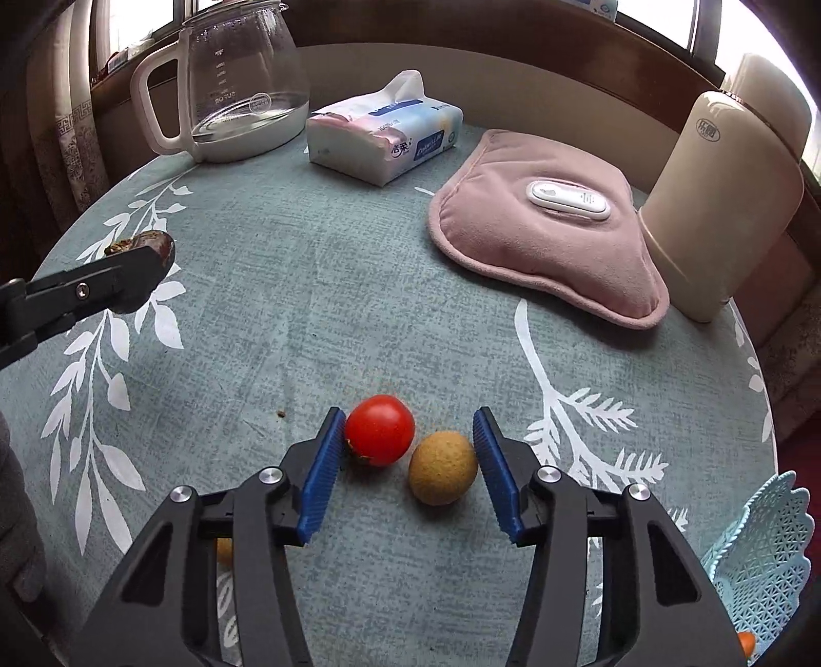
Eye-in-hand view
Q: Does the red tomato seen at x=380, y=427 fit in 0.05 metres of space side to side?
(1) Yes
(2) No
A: (1) Yes
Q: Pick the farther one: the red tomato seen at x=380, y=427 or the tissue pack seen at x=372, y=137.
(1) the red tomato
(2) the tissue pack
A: (2) the tissue pack
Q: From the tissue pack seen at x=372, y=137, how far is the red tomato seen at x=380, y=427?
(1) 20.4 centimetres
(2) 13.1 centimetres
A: (1) 20.4 centimetres
